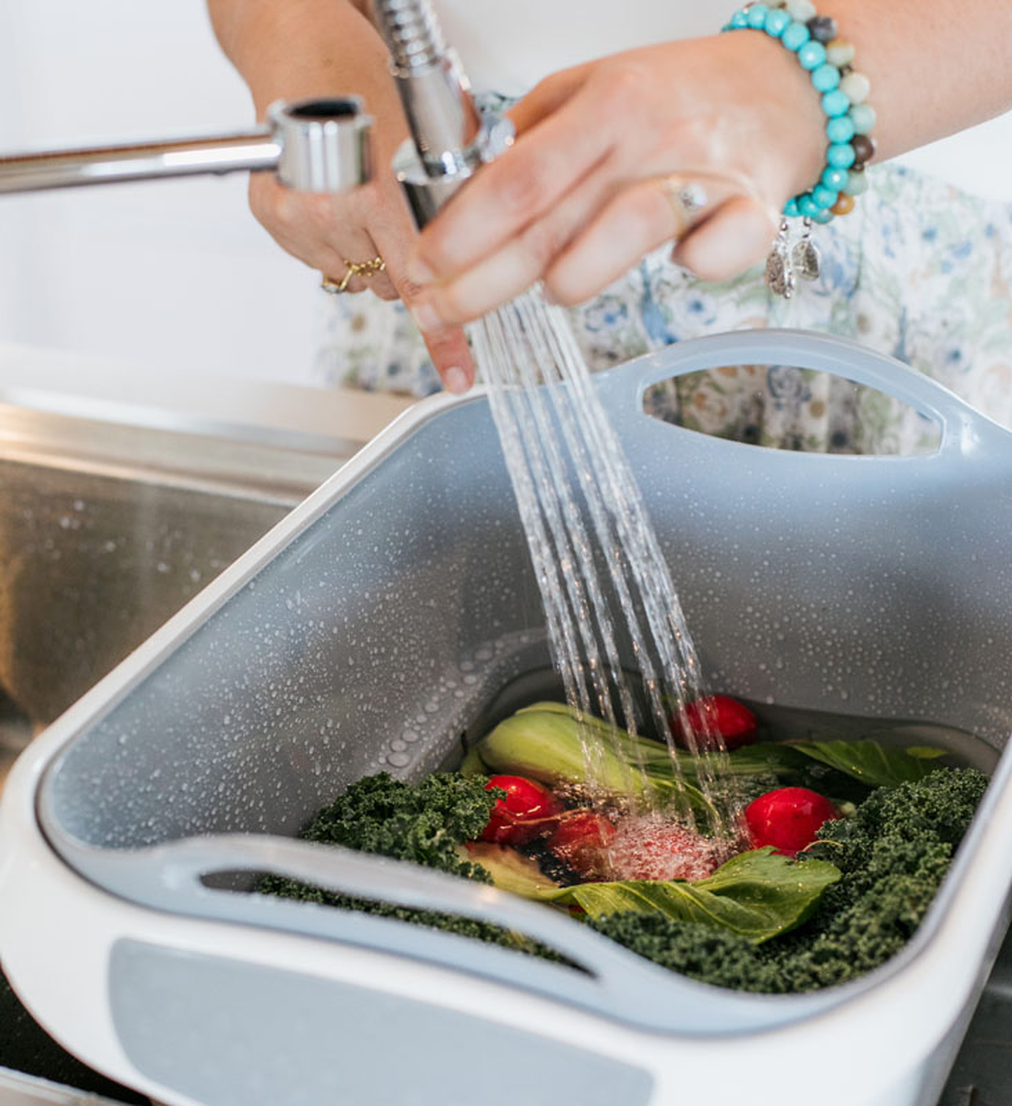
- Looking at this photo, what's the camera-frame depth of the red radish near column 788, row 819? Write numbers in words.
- seventy-five centimetres
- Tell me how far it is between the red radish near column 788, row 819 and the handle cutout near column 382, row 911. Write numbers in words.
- seventeen centimetres
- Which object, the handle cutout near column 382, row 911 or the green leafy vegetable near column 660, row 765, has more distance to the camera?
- the green leafy vegetable
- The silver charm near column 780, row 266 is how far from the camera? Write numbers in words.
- eighty-three centimetres
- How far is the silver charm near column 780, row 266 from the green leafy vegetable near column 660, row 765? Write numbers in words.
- twenty-one centimetres
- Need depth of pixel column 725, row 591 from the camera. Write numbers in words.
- eighty-seven centimetres
